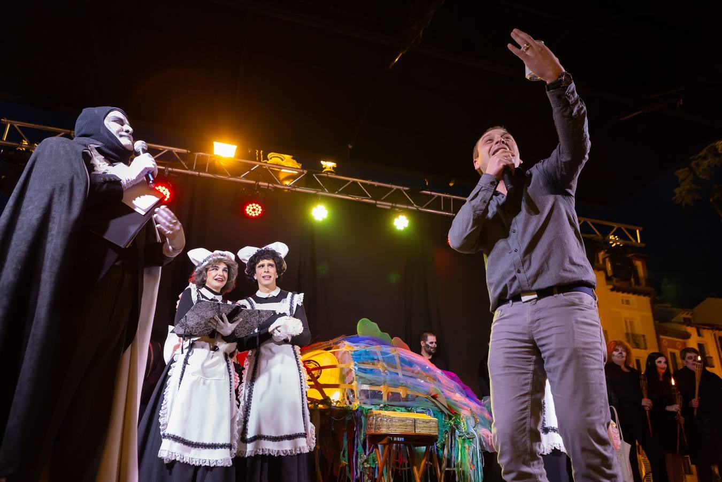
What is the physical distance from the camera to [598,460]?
1.66 metres

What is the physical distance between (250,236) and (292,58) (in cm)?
235

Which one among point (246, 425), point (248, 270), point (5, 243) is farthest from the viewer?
point (248, 270)

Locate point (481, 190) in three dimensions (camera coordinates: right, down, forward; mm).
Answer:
(528, -221, 2154)

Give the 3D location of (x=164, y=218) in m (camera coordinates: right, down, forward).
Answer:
(-0.82, -0.09, 2.05)

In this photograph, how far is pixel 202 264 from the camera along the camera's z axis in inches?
156

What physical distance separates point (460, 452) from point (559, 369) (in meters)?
3.73

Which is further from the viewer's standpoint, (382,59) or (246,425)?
(382,59)

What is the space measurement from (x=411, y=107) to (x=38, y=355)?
5.67 metres

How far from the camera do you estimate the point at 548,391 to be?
3.80m

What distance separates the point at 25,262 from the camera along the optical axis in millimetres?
1471

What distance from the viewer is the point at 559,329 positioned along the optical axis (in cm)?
181

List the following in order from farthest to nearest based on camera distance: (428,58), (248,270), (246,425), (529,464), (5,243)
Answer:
(428,58) > (248,270) > (246,425) > (529,464) > (5,243)

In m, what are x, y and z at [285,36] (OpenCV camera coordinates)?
(-0.83, -2.24, 5.39)

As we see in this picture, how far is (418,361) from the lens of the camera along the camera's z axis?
5680mm

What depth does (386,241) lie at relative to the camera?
24.3 feet

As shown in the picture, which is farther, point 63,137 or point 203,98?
point 203,98

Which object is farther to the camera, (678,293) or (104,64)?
(678,293)

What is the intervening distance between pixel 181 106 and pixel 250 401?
168 inches

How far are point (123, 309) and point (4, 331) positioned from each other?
0.43m

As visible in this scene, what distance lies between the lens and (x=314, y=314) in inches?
259

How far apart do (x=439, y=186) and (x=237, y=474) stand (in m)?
5.65

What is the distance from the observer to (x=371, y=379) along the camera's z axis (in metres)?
5.16
